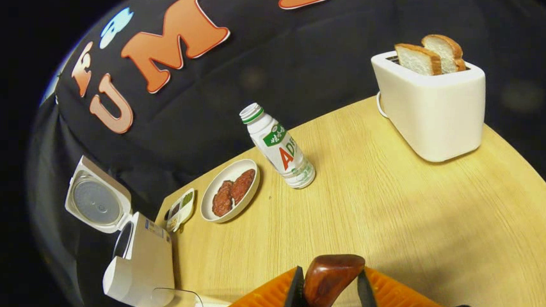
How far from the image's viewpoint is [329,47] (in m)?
0.481

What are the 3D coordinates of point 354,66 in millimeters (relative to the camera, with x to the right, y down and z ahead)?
(211, -292, 507)

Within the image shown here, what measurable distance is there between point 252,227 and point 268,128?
220mm

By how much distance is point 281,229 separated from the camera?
1.098 feet

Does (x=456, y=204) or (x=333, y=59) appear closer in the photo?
(x=456, y=204)

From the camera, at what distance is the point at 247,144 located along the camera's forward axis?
0.744 m

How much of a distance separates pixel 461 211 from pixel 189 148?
0.829m

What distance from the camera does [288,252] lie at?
28.6cm

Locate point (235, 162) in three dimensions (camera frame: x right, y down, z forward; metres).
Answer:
(-0.107, 0.027, 0.579)

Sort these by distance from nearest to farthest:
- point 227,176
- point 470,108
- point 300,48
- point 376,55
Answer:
1. point 470,108
2. point 376,55
3. point 300,48
4. point 227,176

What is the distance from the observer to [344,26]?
0.431 m

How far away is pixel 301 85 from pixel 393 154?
36.7cm

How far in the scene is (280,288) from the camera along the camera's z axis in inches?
3.94

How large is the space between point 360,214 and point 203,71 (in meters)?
0.605

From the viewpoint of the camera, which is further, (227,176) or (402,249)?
(227,176)

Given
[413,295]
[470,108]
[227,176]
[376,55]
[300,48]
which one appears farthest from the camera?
[227,176]

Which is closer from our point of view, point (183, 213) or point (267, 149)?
point (267, 149)

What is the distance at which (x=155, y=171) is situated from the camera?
83.1 centimetres

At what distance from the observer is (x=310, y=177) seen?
1.228 feet

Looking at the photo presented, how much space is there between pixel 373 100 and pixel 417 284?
0.514 metres

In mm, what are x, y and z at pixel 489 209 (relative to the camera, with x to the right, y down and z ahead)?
(265, 70, 135)

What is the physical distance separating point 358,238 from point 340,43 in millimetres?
538

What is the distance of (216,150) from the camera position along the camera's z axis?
0.770m
